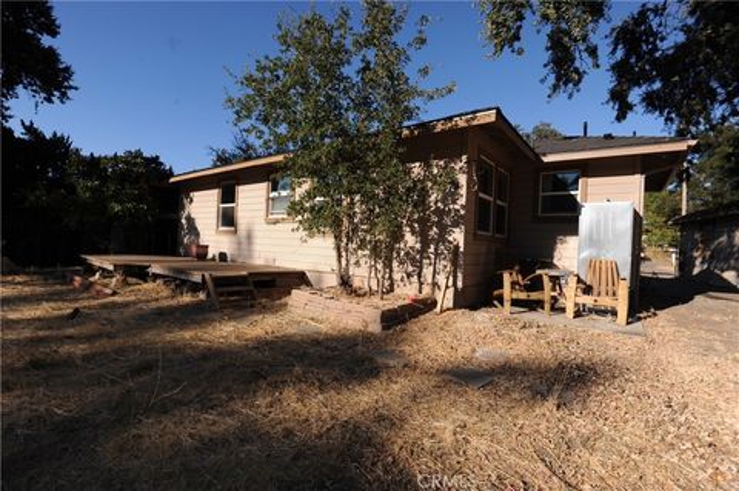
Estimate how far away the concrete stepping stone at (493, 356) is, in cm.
453.9
